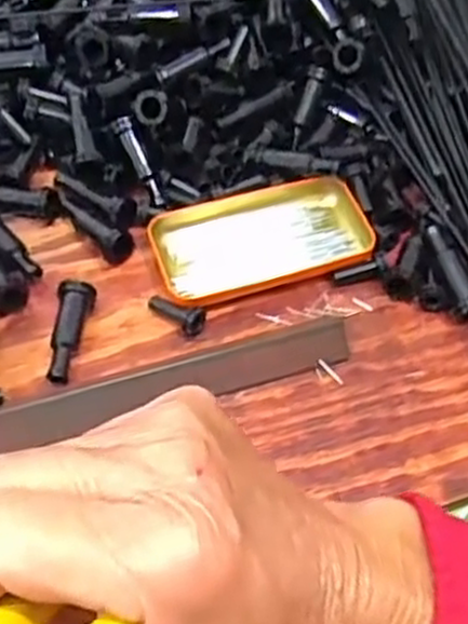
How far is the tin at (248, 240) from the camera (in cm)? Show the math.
Endpoints: (157, 266), (365, 214)
True span ≈ 14.5 cm
Span in the image = sqrt((365 - 157)^2 + (266 - 214)^2) = 214 px
Focal length ≈ 820 px
Depth = focal length * true span / span in the image = 820 * 14.5 / 214 = 55.6 cm
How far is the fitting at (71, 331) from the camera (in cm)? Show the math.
Endpoints: (77, 280), (64, 384)
True span ≈ 6.5 cm
Span in the image = sqrt((77 - 64)^2 + (384 - 280)^2) = 105 px
Depth = focal length * true span / span in the image = 820 * 6.5 / 105 = 50.8 cm
